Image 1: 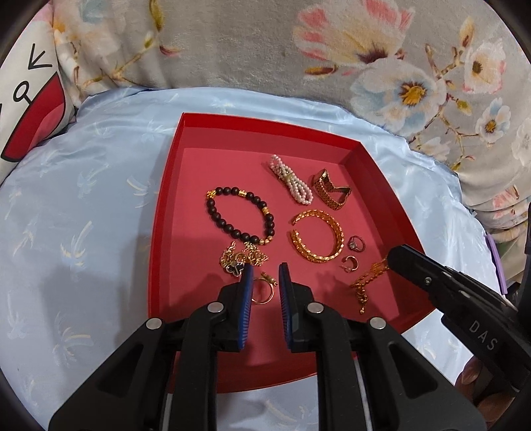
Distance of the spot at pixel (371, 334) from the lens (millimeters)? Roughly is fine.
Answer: 57 mm.
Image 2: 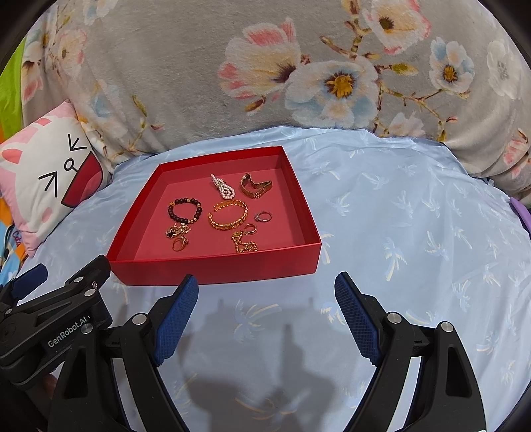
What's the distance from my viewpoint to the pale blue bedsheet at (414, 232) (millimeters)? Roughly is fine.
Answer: 238 mm.
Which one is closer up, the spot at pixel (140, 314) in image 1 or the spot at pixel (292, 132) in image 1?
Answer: The spot at pixel (140, 314) in image 1.
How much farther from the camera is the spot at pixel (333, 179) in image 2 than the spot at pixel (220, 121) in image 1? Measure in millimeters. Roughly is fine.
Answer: 130 mm.
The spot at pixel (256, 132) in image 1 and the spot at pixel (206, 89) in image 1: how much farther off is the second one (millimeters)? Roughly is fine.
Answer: 54 mm.
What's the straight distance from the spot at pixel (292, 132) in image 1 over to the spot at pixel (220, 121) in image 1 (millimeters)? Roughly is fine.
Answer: 88 mm.
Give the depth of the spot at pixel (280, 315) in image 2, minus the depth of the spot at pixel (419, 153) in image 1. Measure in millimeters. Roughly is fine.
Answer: -228 mm.
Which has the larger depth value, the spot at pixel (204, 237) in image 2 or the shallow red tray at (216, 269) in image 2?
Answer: The spot at pixel (204, 237) in image 2.
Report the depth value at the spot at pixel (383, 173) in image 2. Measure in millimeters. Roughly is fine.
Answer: 333 mm.
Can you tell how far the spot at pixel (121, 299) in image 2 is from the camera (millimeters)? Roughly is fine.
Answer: 195 mm.
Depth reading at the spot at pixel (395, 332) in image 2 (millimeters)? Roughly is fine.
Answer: 61 mm.
